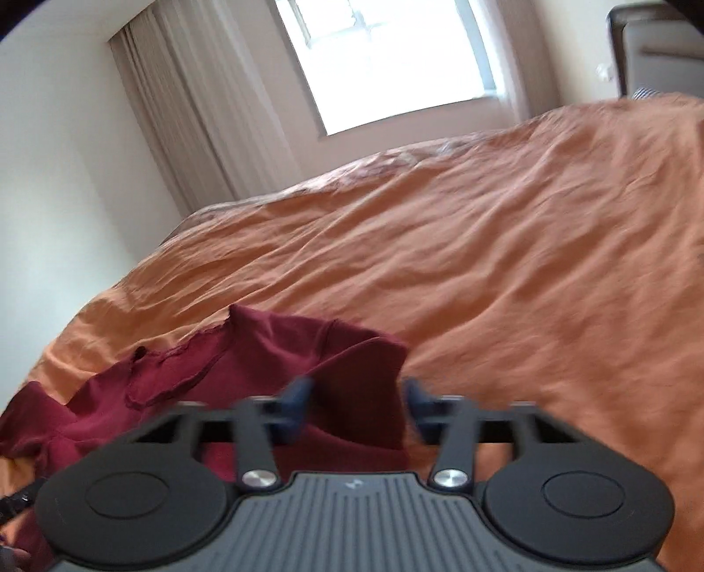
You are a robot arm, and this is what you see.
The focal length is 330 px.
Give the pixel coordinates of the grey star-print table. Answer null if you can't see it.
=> null
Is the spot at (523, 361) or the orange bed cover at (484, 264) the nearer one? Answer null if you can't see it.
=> The spot at (523, 361).
